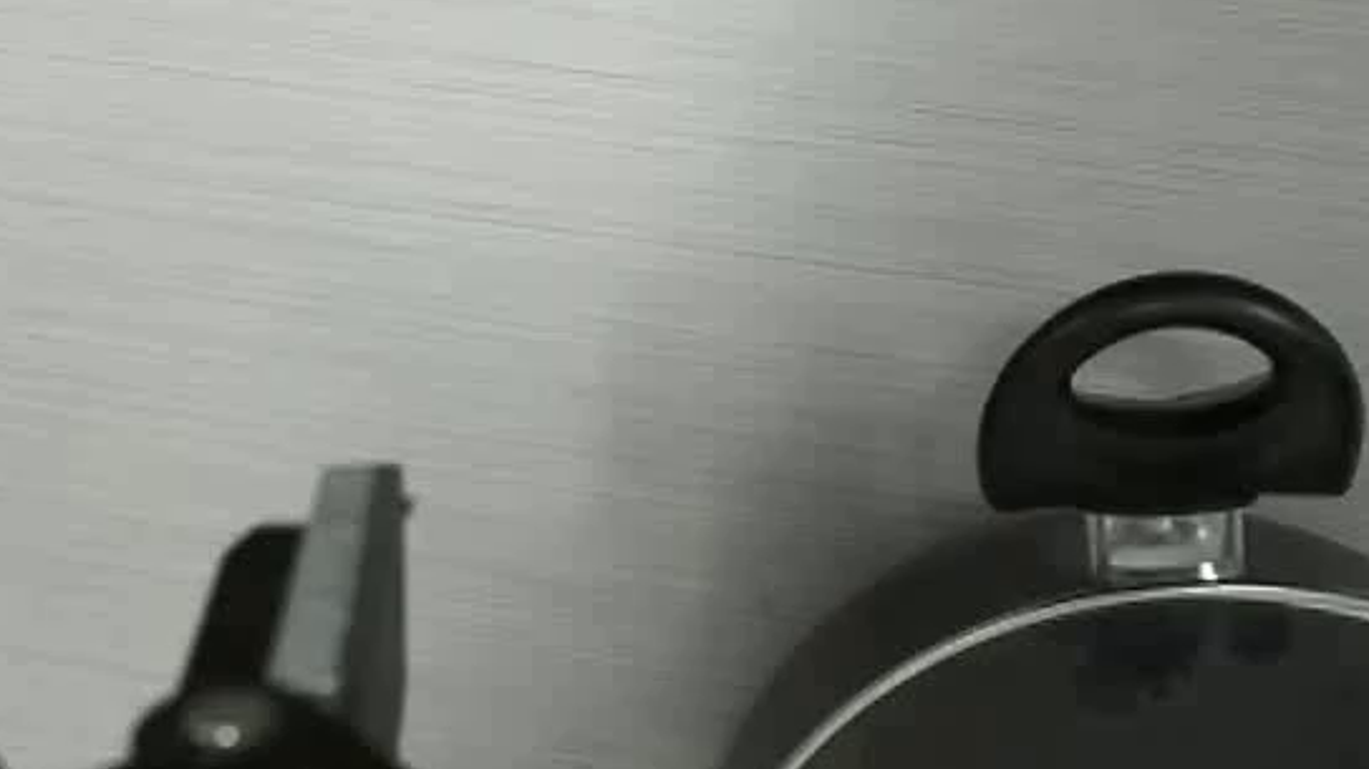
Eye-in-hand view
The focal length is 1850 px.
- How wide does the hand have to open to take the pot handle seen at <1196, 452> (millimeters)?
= 56
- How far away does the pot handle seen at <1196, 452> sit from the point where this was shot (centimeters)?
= 43.1
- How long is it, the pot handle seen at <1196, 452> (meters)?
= 0.083
